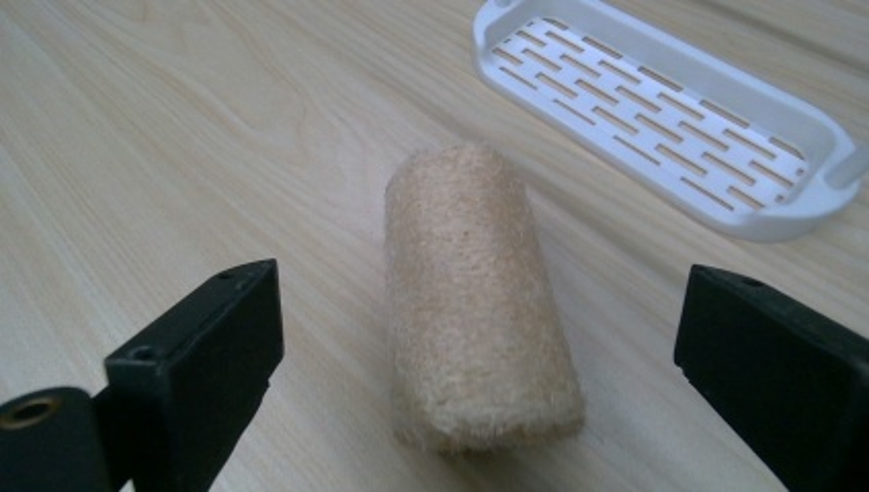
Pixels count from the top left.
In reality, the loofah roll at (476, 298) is 4.3 cm wide.
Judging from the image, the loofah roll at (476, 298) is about 7.8 cm long.
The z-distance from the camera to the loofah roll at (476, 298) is 10.5 cm.
